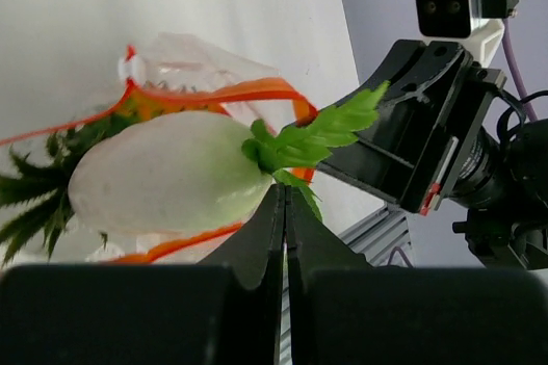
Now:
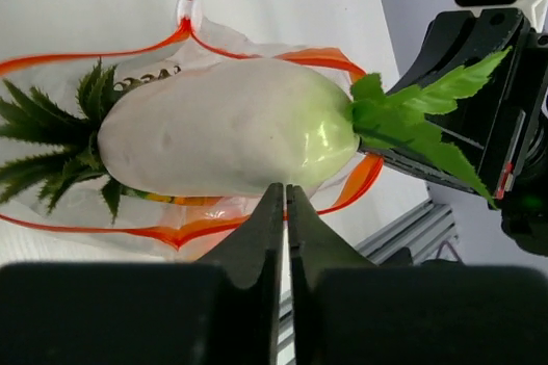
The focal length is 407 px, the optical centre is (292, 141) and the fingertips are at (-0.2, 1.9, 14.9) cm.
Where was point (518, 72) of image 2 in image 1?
[457, 101]
